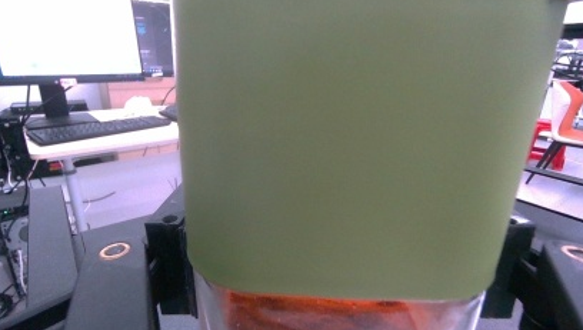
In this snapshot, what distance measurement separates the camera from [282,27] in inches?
1.93

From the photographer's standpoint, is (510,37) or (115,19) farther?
(115,19)

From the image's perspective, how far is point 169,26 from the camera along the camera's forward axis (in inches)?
51.78

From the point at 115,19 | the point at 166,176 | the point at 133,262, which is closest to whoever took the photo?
the point at 133,262

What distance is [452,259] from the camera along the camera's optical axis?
6.0cm

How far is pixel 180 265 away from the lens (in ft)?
0.281

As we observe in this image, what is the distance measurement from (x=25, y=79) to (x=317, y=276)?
1379 mm

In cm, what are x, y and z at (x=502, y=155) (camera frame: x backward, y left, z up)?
(-5.4, -3.7, 0.2)

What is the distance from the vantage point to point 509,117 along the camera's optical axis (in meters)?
0.052

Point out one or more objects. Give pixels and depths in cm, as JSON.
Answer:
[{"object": "container", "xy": [360, 136], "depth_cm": 5.4}]

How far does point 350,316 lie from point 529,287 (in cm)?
4.7

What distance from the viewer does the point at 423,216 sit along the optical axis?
5.8 cm

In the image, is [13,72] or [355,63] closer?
[355,63]

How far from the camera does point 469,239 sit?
59mm

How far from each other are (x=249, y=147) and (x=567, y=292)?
0.068 metres

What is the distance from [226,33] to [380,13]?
0.080 feet

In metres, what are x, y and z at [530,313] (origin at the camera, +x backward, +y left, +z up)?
(-0.075, -0.058, -0.036)

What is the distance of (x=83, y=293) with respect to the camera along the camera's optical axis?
61mm
